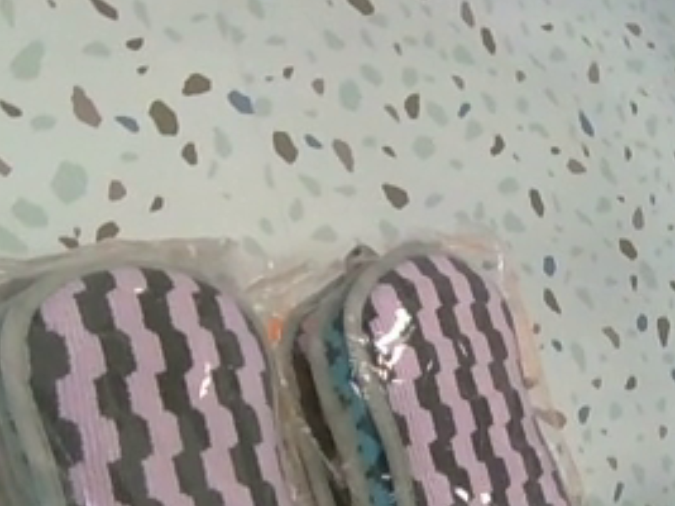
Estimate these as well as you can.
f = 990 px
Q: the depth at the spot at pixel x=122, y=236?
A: Approx. 0.486 meters.
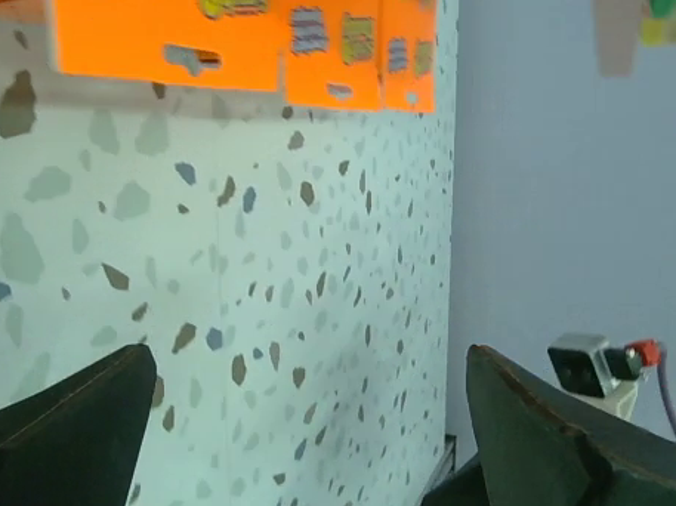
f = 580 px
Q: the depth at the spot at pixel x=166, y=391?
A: Approx. 0.279 meters.
